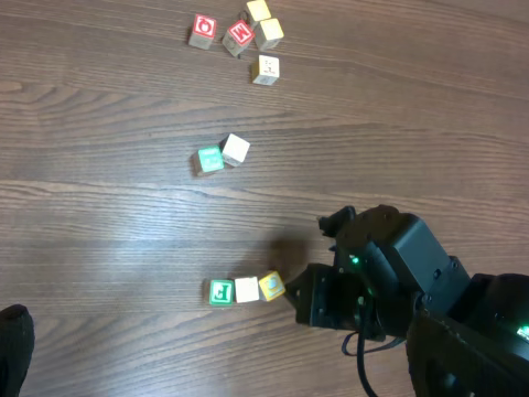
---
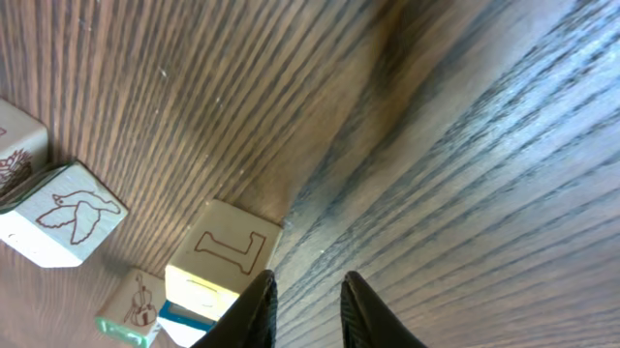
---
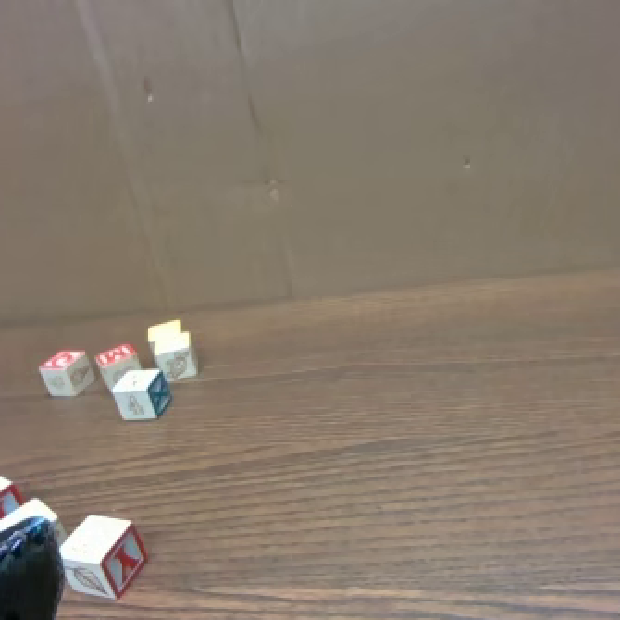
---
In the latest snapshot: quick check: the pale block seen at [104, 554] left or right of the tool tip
left

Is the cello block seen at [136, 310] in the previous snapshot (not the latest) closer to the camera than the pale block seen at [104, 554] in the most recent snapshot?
yes

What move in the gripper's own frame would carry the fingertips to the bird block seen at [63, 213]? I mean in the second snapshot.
9.5 cm left, then 0.7 cm up, then 3.1 cm forward

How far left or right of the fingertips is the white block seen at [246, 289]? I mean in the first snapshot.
3.9 cm right

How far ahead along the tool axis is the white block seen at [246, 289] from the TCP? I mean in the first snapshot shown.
around 28.6 cm

